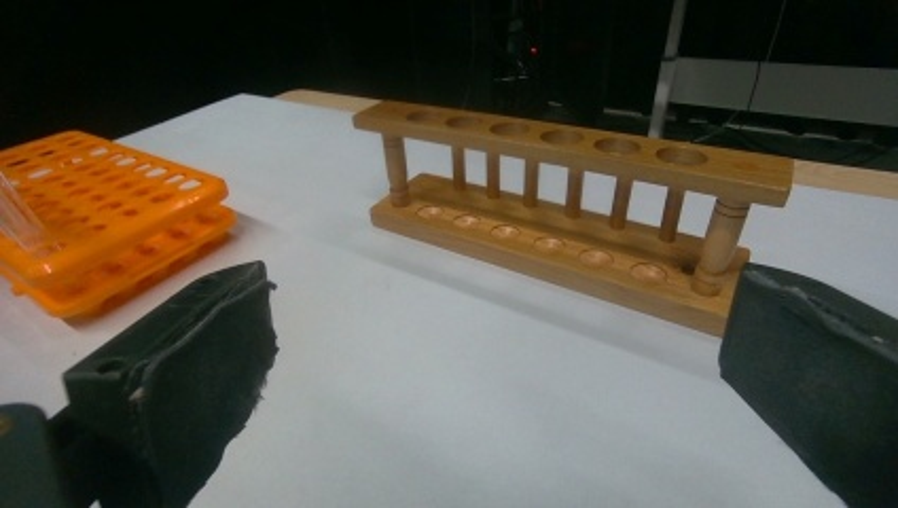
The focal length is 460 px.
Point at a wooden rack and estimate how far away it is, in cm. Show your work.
Location: (666, 271)
Endpoints: (553, 282), (576, 127)
Size in the image = sqrt((576 - 553)^2 + (282 - 127)^2) = 157 px
Physical size: about 9.0 cm
Depth = focal length * physical size / size in the image = 460 * 9.0 / 157 = 26.4 cm
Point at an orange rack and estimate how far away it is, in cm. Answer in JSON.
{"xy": [130, 210], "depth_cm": 29.7}
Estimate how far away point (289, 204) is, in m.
0.39
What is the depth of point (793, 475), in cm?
17.8
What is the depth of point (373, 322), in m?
0.26
